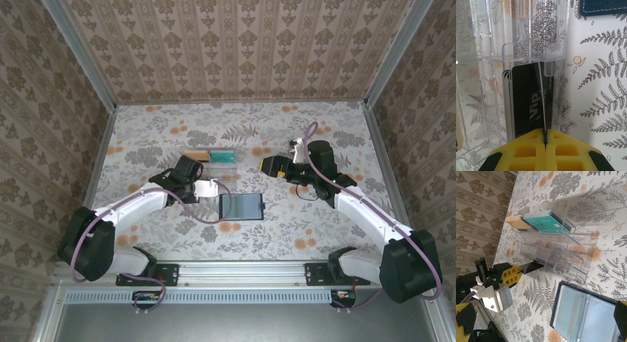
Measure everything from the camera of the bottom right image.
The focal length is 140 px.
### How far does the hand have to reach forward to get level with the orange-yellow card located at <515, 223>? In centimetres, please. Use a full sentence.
Only counting the approach direction, the orange-yellow card located at <515, 223> is forward of the fingertip plane by 25.2 cm.

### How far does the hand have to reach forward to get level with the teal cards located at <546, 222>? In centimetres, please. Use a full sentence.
Only counting the approach direction, the teal cards located at <546, 222> is forward of the fingertip plane by 17.7 cm.

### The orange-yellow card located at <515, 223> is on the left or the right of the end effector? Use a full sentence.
Aligning the TCP with the orange-yellow card located at <515, 223> requires a shift to the left.

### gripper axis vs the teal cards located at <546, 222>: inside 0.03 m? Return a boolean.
true

